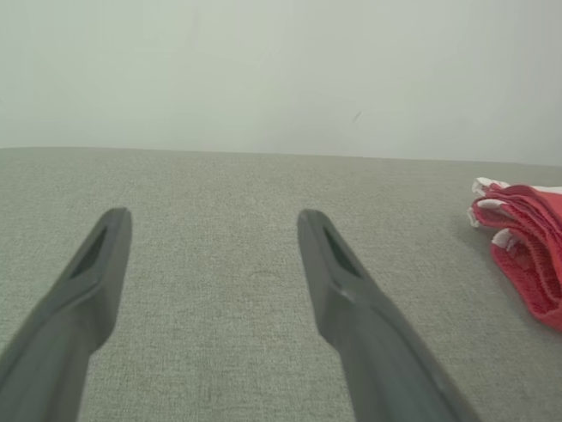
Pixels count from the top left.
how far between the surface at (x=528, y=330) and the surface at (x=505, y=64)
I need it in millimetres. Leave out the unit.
552
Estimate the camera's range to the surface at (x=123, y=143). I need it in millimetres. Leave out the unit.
655
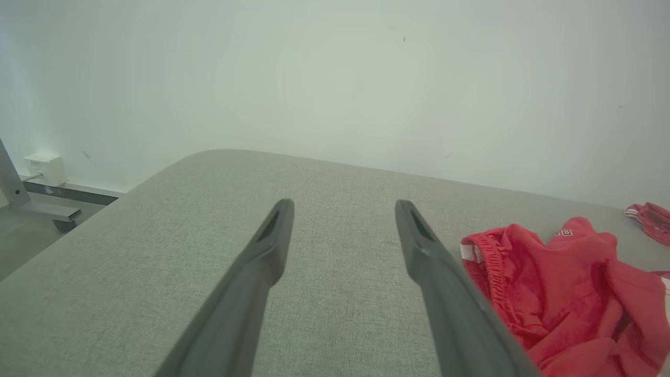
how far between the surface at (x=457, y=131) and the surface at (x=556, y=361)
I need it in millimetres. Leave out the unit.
570
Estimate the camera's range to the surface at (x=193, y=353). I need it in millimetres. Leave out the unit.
53
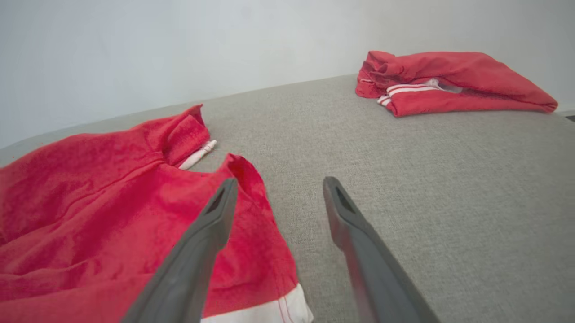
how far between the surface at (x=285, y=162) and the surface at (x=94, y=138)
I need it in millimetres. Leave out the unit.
183
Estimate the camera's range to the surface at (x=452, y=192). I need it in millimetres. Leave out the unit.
175
